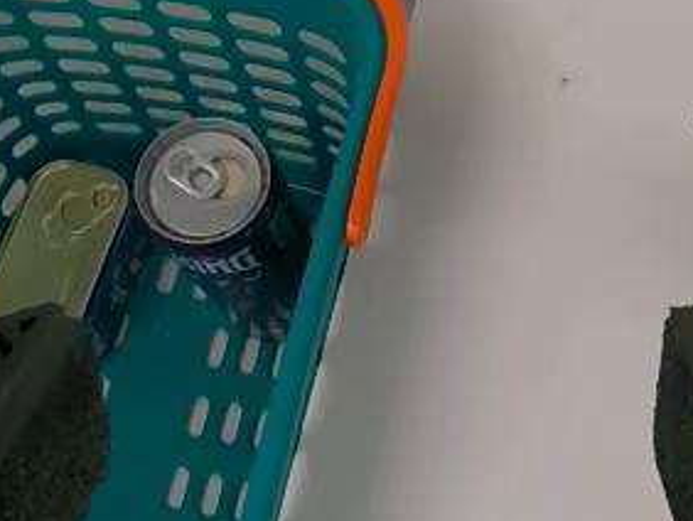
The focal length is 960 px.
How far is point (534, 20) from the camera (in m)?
0.41
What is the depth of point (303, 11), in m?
0.40
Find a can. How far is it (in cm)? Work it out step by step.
Position in the image: (212, 195)
Opposite edges: (183, 267), (283, 184)
Apparent size = sqrt((283 - 183)^2 + (267 - 184)^2) = 130 px
Real size ≈ 5.2 cm
Depth = focal length * real size / apparent size = 960 * 5.2 / 130 = 38.4 cm
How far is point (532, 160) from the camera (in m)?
0.39
